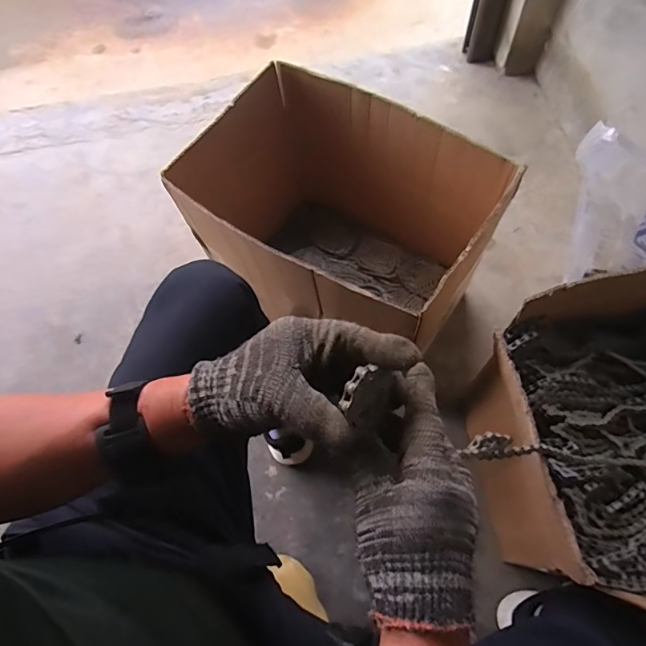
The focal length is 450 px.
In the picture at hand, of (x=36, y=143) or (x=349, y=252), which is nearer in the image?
(x=349, y=252)

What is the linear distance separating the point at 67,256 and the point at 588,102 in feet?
4.211

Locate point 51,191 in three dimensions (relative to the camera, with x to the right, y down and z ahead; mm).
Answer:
(-723, -351, 1204)

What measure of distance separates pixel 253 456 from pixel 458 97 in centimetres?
105.3

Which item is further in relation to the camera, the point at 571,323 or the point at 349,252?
the point at 349,252

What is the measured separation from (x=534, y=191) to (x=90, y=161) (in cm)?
115.6

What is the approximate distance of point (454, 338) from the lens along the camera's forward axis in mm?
1015

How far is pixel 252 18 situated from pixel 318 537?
5.751ft

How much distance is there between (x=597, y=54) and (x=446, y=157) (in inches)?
23.73

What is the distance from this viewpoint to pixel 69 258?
109.1 cm

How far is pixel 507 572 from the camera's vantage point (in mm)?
783

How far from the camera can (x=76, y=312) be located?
1023 mm

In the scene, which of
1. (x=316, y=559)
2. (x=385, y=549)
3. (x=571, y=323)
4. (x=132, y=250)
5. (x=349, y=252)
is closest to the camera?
(x=385, y=549)

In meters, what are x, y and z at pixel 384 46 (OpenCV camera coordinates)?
(0.214, -0.965, 1.573)

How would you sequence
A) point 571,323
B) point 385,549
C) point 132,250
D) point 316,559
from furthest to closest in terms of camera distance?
point 132,250 → point 316,559 → point 571,323 → point 385,549

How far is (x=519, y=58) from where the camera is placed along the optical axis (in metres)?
1.207

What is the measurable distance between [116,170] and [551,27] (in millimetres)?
1184

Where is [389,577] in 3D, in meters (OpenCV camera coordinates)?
(0.042, 0.161, 0.285)

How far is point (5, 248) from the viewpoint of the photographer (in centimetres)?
111.7

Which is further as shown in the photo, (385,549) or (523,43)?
(523,43)

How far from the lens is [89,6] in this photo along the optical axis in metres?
2.035

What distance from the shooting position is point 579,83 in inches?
42.22

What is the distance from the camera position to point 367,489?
319 mm
